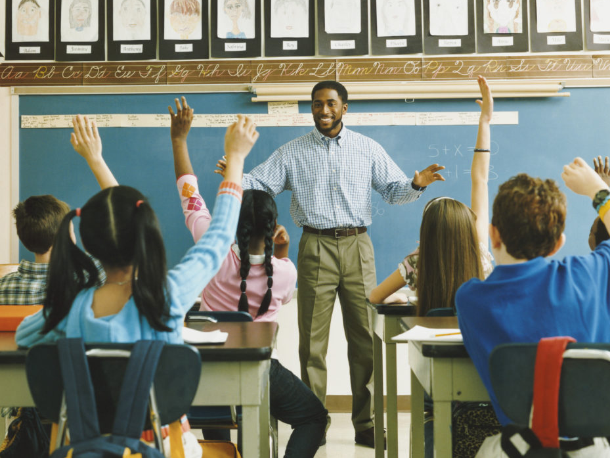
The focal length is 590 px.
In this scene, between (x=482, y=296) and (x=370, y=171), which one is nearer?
(x=482, y=296)

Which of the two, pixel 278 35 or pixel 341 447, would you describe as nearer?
pixel 341 447

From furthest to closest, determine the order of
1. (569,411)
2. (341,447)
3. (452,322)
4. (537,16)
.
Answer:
(537,16) → (341,447) → (452,322) → (569,411)

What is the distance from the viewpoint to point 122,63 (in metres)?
3.70

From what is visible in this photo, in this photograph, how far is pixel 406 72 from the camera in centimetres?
366

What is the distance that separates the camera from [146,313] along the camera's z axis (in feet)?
3.93

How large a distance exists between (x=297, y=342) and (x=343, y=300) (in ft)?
2.41

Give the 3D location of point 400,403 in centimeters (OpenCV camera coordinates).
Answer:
(60, 109, 369)

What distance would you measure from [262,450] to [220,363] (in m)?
0.71

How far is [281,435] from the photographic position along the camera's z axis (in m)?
3.30

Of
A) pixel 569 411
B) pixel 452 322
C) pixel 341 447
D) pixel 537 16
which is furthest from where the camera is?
pixel 537 16

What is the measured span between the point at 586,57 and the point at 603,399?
3.14 m

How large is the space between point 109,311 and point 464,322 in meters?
0.77

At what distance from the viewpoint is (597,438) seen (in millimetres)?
1206

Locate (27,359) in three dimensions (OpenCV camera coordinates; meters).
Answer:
(-0.52, 0.24, 1.10)

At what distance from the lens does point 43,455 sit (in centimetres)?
174

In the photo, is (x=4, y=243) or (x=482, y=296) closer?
(x=482, y=296)

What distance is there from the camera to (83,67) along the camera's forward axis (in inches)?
146

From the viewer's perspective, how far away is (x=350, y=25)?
3.65 m

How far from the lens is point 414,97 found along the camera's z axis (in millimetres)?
3665

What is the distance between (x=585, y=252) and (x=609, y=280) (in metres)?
2.67

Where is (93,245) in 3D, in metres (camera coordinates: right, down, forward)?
(-0.44, 0.03, 1.24)

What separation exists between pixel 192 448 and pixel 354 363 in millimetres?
1834
